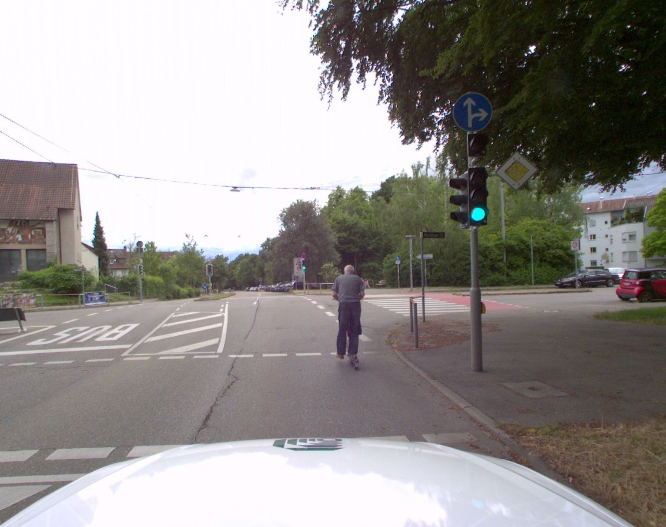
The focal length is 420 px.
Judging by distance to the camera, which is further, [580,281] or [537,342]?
[580,281]

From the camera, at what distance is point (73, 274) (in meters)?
29.4

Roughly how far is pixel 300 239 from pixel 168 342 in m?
36.0

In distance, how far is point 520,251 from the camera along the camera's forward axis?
125 ft

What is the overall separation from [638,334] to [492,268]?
2997 cm

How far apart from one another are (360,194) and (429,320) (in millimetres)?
63211

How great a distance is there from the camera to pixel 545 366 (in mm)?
6687

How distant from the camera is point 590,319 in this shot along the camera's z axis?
12.2 m

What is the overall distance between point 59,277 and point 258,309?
18698mm

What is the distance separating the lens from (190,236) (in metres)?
56.0

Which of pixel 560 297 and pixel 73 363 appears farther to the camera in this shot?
pixel 560 297

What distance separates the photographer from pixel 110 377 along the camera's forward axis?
6.60 m

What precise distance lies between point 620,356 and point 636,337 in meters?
2.25

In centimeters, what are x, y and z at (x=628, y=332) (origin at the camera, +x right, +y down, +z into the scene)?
(638, 150, 969)

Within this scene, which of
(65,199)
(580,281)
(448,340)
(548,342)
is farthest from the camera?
(65,199)

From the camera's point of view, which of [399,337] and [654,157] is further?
[654,157]

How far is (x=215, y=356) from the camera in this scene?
832 cm

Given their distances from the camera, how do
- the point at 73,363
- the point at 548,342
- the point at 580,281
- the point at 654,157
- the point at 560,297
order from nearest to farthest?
1. the point at 73,363
2. the point at 548,342
3. the point at 654,157
4. the point at 560,297
5. the point at 580,281

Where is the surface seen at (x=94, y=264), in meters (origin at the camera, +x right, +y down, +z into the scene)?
(-39.21, 0.19, 65.97)

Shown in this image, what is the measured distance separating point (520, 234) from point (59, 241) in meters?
42.2

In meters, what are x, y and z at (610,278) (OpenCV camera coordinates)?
(20.75, 1.16, 33.61)

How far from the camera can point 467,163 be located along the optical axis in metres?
6.85

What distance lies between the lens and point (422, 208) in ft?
123
